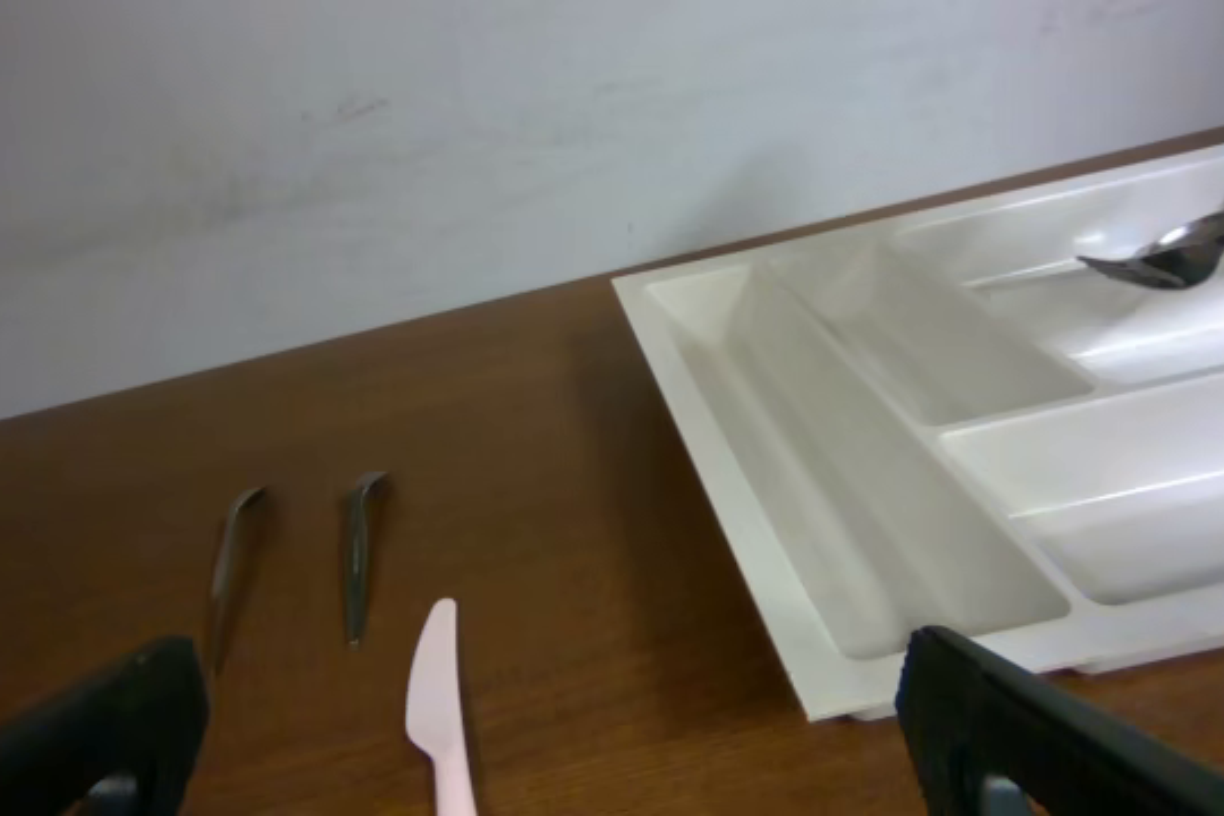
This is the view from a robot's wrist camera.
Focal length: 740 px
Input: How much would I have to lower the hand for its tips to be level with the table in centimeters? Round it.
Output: 17 cm
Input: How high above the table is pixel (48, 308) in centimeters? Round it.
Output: 8 cm
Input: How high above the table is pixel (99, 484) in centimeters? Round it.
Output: 0 cm
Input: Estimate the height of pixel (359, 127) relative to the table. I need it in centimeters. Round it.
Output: 15 cm
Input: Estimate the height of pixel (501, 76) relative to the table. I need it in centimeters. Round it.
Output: 17 cm
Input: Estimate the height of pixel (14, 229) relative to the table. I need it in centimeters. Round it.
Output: 14 cm
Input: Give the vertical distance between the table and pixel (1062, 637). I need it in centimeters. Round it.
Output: 5 cm
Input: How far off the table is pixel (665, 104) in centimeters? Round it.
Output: 12 cm
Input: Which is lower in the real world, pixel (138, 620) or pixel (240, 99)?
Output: Pixel (138, 620)
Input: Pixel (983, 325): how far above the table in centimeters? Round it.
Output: 4 cm
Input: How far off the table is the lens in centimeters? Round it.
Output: 25 cm
